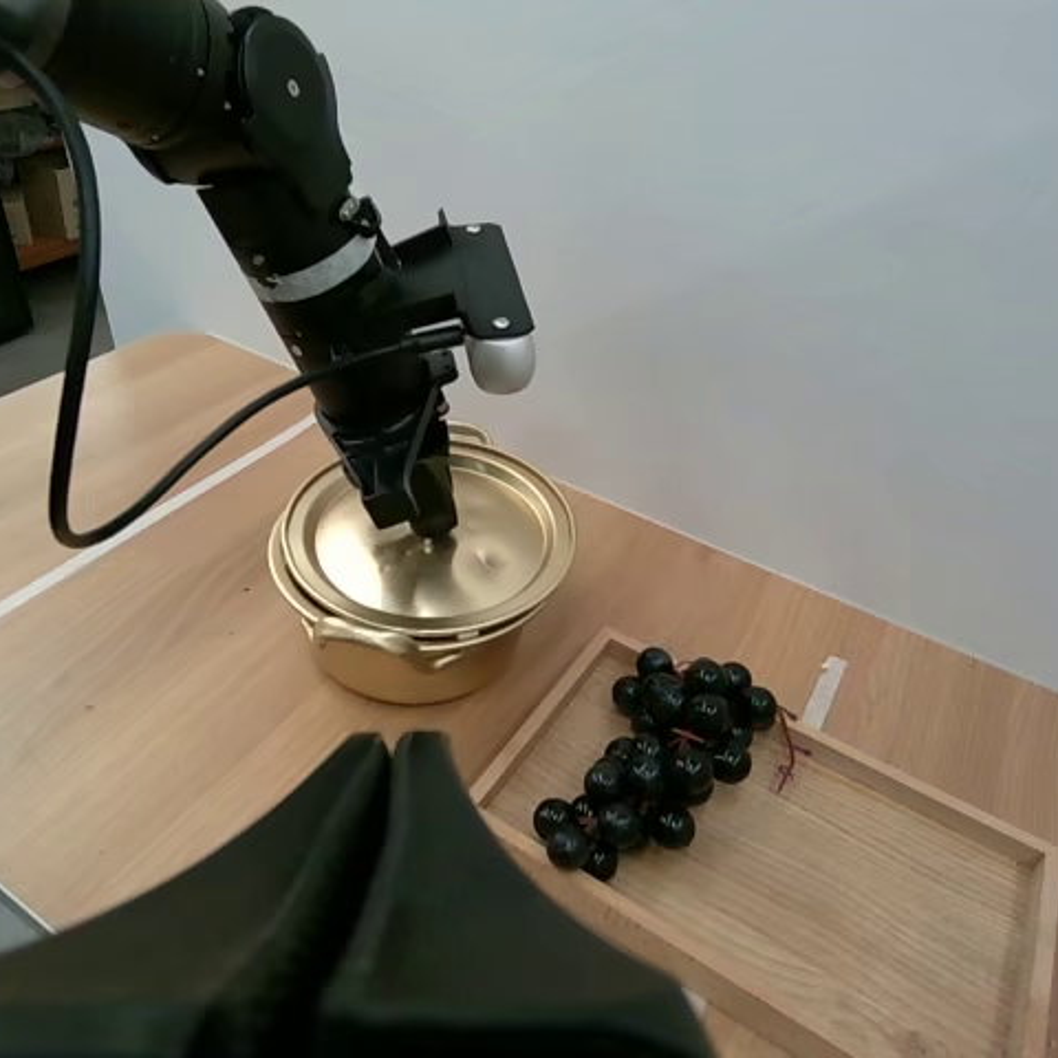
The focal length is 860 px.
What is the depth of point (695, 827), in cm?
40.0
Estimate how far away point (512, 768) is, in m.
0.441
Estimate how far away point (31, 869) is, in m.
0.395
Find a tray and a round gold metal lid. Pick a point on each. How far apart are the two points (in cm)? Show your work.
Tray: pixel (851, 913), depth ≈ 40.4 cm
Round gold metal lid: pixel (474, 578), depth ≈ 47.4 cm
Gap in the image plane ≈ 24.0 cm
Depth gap = 47.4 − 40.4 = 7.0 cm
Straight-line distance = √(gap in the image plane² + depth gap²) = √(24.0² + 7.0²) = 25.0 cm
